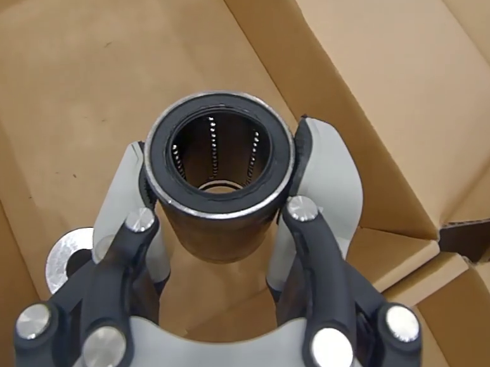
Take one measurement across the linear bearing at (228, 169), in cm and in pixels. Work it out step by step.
Actual size: about 5.1 cm
Opposite edges: (163, 205), (292, 136)
Size in pixels = sqrt((292 - 163)^2 + (205 - 136)^2) = 146 px
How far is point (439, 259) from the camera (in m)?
0.136
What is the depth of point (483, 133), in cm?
19.2
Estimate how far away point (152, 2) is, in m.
0.228
